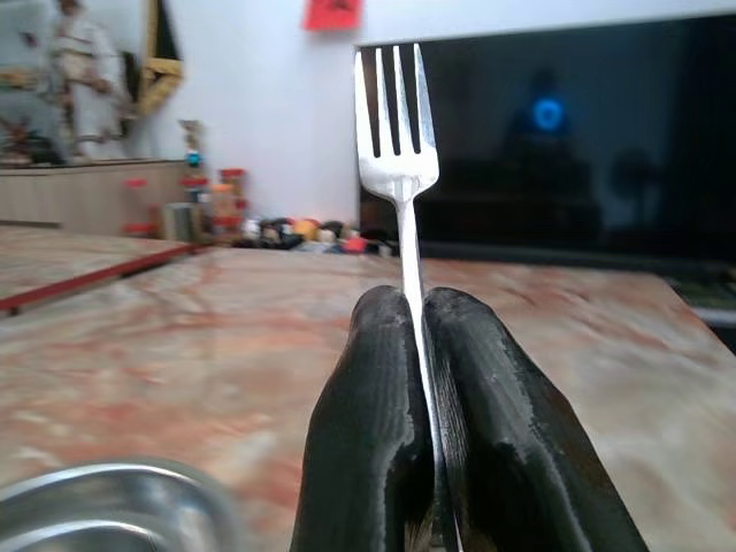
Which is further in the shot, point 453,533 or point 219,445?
point 219,445

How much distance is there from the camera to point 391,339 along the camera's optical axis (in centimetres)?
7.4

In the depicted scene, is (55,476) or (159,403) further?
(159,403)

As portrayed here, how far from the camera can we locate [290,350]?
521 mm

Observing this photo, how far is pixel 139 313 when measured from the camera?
65.3 centimetres

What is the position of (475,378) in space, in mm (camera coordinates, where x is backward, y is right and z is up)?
(-66, 15, -16)

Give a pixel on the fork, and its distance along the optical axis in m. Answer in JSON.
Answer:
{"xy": [398, 174], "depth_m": 0.125}

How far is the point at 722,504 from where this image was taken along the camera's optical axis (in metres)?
0.29

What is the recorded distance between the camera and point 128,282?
2.713 ft

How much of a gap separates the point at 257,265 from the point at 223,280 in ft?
0.35

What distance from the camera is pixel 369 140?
5.15 inches

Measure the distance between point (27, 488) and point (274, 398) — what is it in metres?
0.20

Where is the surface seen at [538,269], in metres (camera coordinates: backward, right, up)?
(-0.868, 0.321, -0.006)

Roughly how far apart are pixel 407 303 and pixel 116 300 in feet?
2.46

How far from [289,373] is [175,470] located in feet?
0.70

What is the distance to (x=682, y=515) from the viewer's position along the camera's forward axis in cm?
28.2

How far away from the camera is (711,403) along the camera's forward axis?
40.4cm
